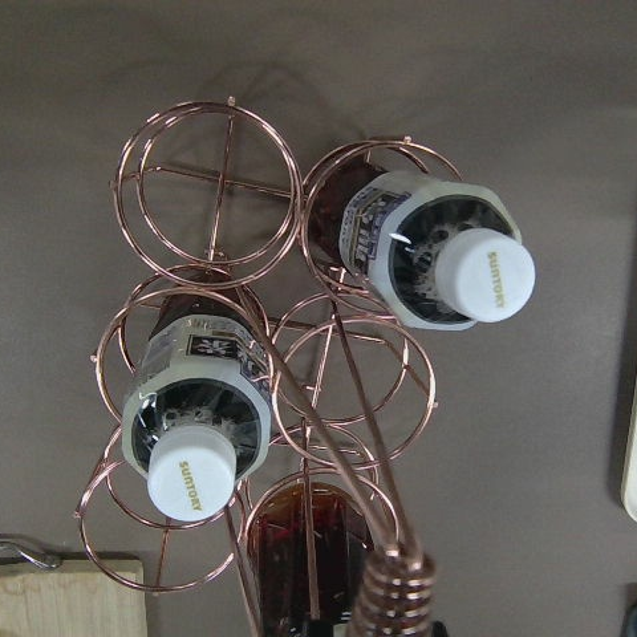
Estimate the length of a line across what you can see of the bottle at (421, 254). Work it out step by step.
True span ~ 6.0 cm
Opposite edges: (405, 323), (439, 179)
Span in the image = sqrt((439 - 405)**2 + (323 - 179)**2) = 148 px
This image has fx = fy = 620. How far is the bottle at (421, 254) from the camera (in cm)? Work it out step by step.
Depth = focal length * true span / span in the image = 620 * 6.0 / 148 = 25.1 cm
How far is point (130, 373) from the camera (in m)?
0.43
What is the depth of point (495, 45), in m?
0.38
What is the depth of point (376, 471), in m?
0.46
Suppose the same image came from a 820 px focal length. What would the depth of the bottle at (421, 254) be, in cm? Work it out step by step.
Depth = focal length * true span / span in the image = 820 * 6.0 / 148 = 33.2 cm
